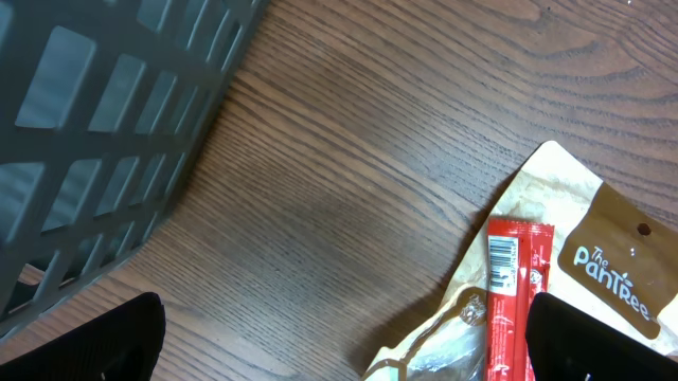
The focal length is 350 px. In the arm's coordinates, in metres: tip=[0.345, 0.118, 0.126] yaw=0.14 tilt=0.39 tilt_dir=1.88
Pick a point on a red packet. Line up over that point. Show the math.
Red packet: pixel (519, 239)
Where the gripper would land: (352, 228)
Offset right in the image ~ 0.096 m
Offset up in the image ~ 0.001 m
Image right, in the arm's axes = (cos(yaw), sin(yaw)) = (cos(0.14), sin(0.14)) = (0.990, 0.140)
Image up, in the arm's axes = (-sin(yaw), cos(yaw)) = (-0.140, 0.990)
Move = offset right * image right + offset up * image up = 0.096 * (0.990, 0.140) + 0.001 * (-0.140, 0.990) = (0.095, 0.014) m
Target = tip + move = (0.345, 0.118) + (0.095, 0.014) = (0.440, 0.132) m
Distance to move = sqrt(0.095**2 + 0.014**2) = 0.096 m
Lined up already (within 0.02 m)? 0.096 >= 0.02, so no
